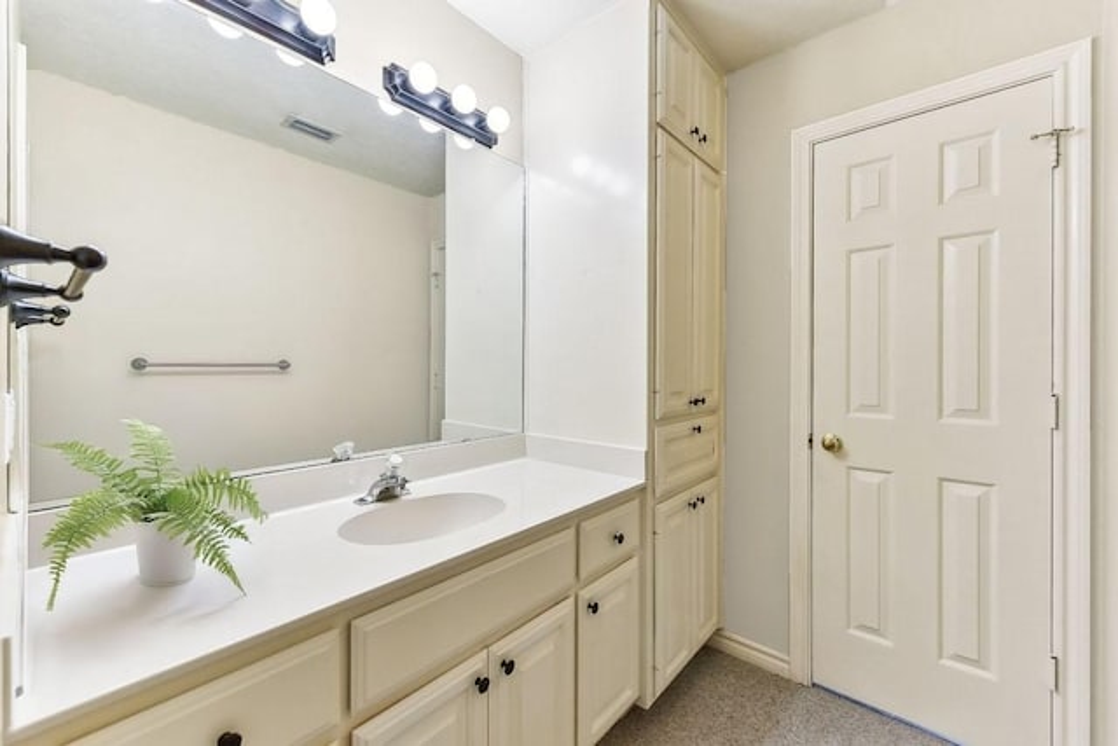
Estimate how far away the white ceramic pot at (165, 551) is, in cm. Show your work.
Endpoints: (155, 522), (155, 587)
Physical span ≈ 10.7 cm
Span in pixels = 587 − 522 = 65 px
Focal length ≈ 480 px
Distance from the camera = focal length × physical span ÷ span in pixels = 480 × 10.7 ÷ 65 = 79.0 cm
